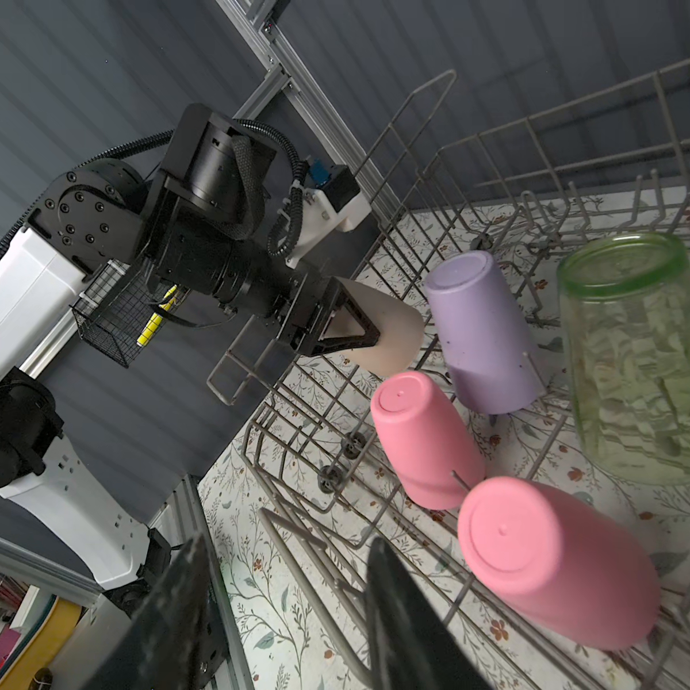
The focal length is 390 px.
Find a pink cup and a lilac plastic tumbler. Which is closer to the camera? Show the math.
Pink cup: pixel (554, 556), depth ≈ 19.3 cm
Lilac plastic tumbler: pixel (473, 305), depth ≈ 32.1 cm
Depths: 19.3 < 32.1
Closer: pink cup
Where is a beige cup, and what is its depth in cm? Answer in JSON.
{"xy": [400, 324], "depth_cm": 37.3}
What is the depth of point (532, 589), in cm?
19.5
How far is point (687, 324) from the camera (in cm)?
21.3
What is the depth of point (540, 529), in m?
0.199
